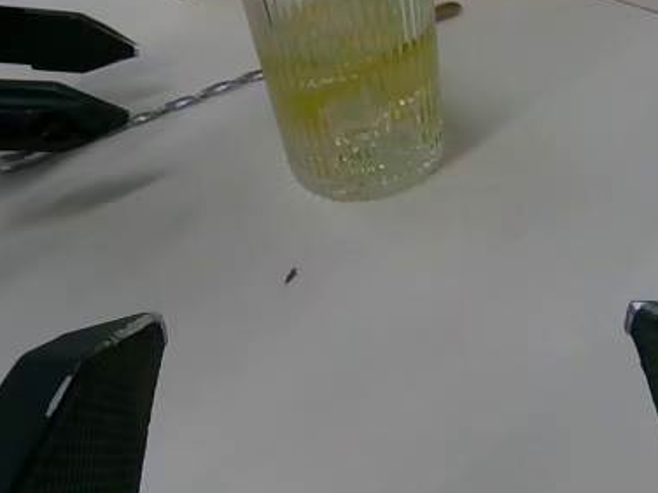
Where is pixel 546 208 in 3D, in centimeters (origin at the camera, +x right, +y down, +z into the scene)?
(7.9, -1.3, 25.0)

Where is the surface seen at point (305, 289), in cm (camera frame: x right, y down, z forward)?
(-0.9, 1.5, 24.4)

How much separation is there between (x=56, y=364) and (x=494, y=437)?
0.145m

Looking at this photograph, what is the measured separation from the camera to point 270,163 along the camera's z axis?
0.993ft

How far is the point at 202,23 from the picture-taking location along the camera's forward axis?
0.412 metres

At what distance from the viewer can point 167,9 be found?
1.429 feet

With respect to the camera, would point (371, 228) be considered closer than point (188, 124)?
Yes

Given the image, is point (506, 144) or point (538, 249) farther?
point (506, 144)

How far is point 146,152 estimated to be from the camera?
32.5 cm

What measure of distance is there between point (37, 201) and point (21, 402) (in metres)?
0.268

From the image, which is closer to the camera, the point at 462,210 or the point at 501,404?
the point at 501,404

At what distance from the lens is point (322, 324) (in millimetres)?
231

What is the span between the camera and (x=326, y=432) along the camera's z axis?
0.200m

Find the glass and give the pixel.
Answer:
(342, 42)

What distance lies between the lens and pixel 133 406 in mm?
88

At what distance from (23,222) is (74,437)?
25.8cm

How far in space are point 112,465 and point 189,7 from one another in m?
0.397

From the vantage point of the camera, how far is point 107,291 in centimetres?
26.2
